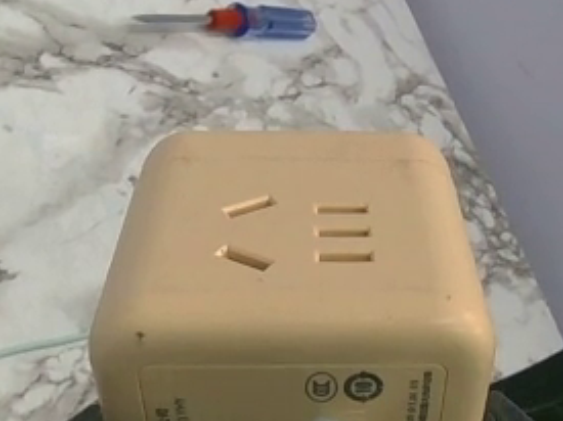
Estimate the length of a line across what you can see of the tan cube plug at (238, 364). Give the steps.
True size ≈ 5.5 cm
Opposite edges: (93, 364), (492, 364)
Size in the image = 492 - 93 = 399 px
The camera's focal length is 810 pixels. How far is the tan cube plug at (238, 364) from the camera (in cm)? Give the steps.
Depth = focal length * true size / size in the image = 810 * 5.5 / 399 = 11.2 cm
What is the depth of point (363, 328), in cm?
10.7
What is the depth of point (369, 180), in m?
0.131
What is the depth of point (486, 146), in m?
0.847
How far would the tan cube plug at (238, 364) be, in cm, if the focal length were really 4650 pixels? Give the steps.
Depth = focal length * true size / size in the image = 4650 * 5.5 / 399 = 64.1 cm
